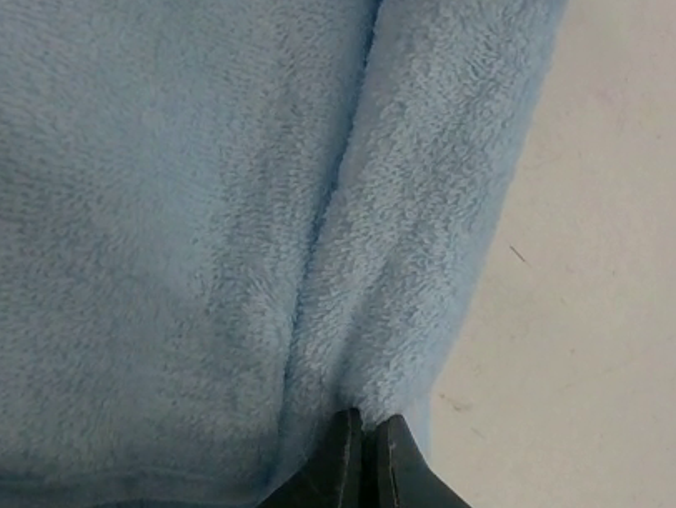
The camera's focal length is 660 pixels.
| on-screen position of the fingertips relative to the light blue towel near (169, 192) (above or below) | below |
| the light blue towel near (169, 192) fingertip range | 6.7 centimetres |
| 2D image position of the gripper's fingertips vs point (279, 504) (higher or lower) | higher |
